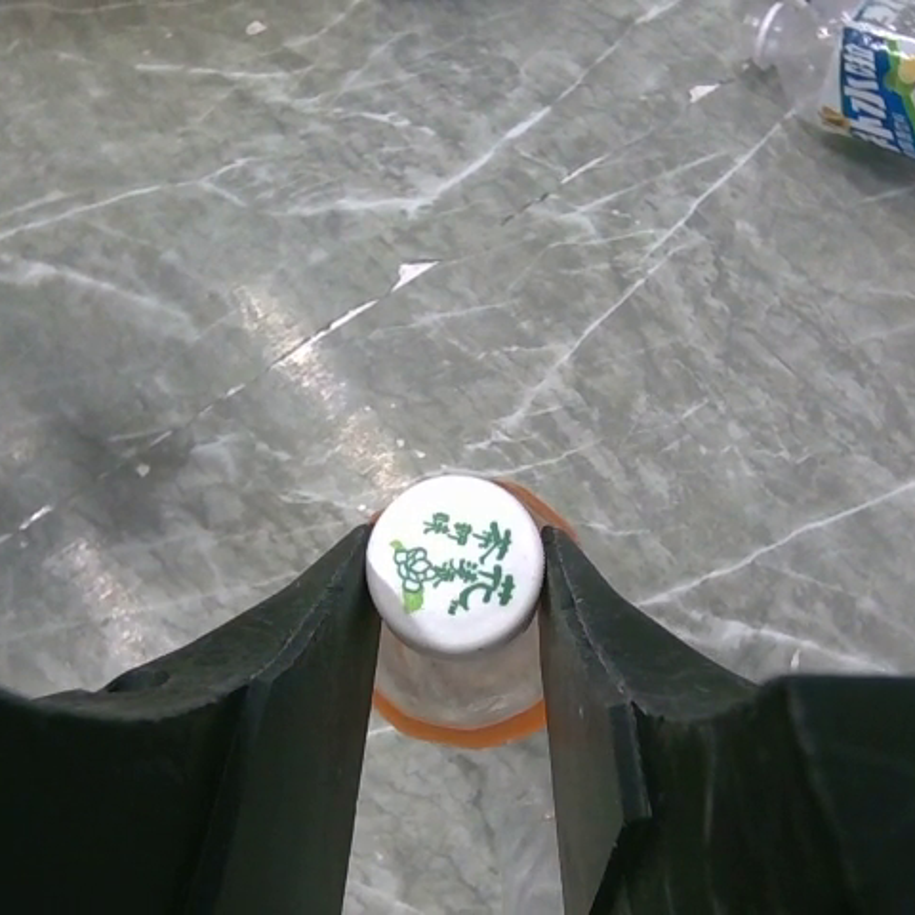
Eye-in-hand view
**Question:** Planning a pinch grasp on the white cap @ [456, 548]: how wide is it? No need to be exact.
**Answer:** 1 in

